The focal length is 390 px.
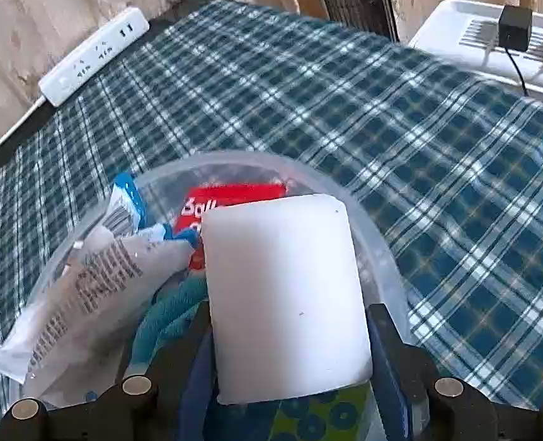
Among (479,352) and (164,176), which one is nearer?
(479,352)

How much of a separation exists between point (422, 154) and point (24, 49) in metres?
0.55

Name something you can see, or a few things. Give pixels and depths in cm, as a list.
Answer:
- white block (290, 294): 10.8 cm
- bowl (378, 250): 15.1 cm

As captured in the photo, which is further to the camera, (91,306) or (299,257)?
(91,306)

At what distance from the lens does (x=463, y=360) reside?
14.2cm

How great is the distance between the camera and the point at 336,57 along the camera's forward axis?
0.29m

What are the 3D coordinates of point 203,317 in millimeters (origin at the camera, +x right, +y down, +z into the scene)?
(-20, 28, 111)

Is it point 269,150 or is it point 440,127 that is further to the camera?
point 269,150

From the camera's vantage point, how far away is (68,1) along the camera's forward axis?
1.453 ft

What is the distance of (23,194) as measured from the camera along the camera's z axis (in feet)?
1.24

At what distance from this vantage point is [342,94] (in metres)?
0.26

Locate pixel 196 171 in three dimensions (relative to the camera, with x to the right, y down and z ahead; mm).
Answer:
(-45, -29, 228)

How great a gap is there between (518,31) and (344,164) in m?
0.38

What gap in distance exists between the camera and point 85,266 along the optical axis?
15.6 cm

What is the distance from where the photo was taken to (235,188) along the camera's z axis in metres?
0.22

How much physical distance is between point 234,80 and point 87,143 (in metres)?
0.17

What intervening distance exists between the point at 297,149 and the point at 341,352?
166 millimetres

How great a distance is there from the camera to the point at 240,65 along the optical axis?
33.9 centimetres
